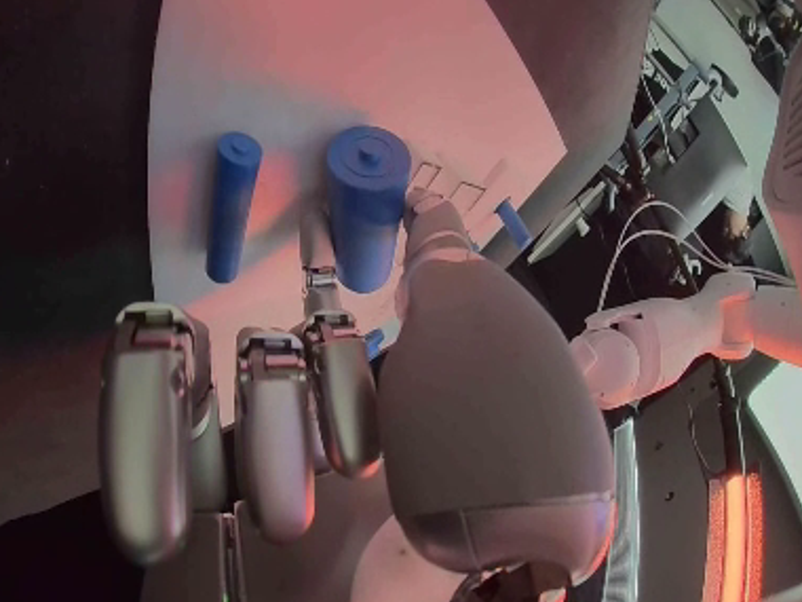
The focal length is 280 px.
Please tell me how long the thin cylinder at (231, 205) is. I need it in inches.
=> roughly 1.9 inches
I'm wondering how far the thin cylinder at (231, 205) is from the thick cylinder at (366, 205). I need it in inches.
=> roughly 1.9 inches
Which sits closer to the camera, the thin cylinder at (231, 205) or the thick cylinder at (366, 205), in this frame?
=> the thin cylinder
